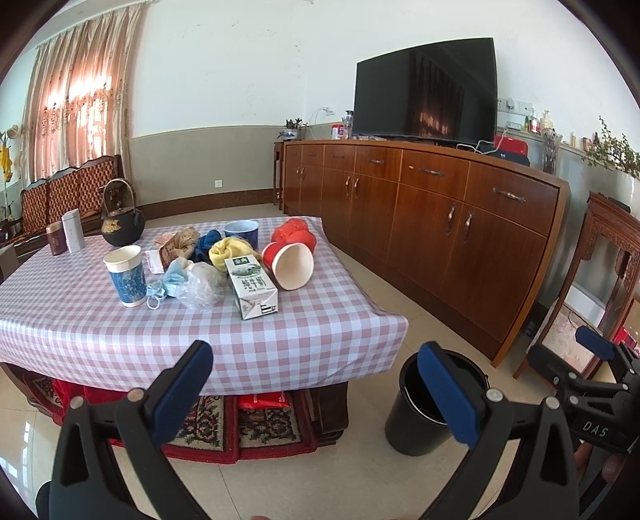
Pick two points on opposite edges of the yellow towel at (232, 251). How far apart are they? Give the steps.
True size ≈ 7.8 cm
Endpoints: (210, 259), (251, 246)
Size in pixels = √((251 − 210)² + (259 − 246)²) = 43 px
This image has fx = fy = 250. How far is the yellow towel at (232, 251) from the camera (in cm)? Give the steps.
Distance = focal length × true size ÷ size in pixels = 250 × 7.8 ÷ 43 = 45.3 cm
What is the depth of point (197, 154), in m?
2.28
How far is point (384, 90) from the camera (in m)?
1.28
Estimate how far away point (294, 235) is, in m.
0.49
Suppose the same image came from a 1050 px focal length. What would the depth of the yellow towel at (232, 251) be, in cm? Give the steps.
Distance = focal length × true size ÷ size in pixels = 1050 × 7.8 ÷ 43 = 190.5 cm
